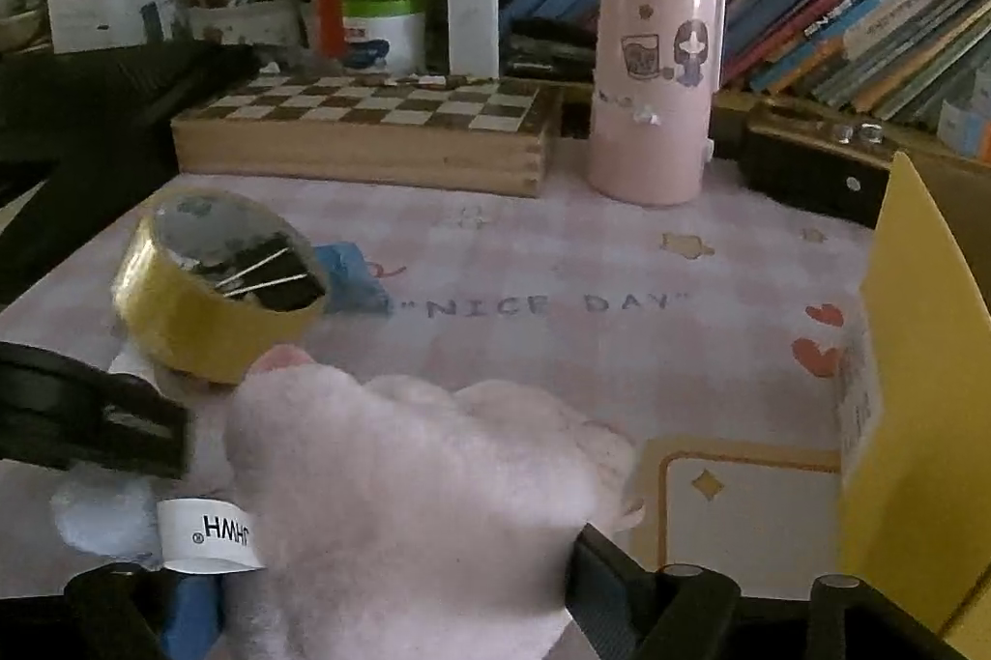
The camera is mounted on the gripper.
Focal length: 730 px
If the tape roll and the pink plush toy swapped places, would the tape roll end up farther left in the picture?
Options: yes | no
no

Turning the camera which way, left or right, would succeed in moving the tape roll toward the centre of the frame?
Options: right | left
left

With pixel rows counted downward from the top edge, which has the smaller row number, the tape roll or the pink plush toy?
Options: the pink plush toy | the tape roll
the tape roll

